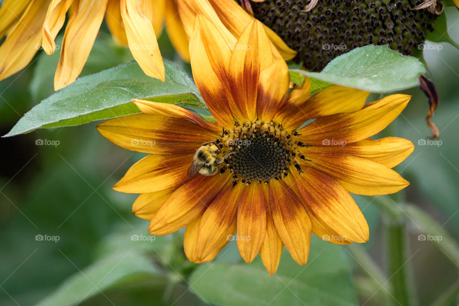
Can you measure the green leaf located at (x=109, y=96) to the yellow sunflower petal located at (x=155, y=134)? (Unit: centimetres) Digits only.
2.6
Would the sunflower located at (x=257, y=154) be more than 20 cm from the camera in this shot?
yes
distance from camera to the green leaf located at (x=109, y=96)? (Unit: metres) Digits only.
0.288
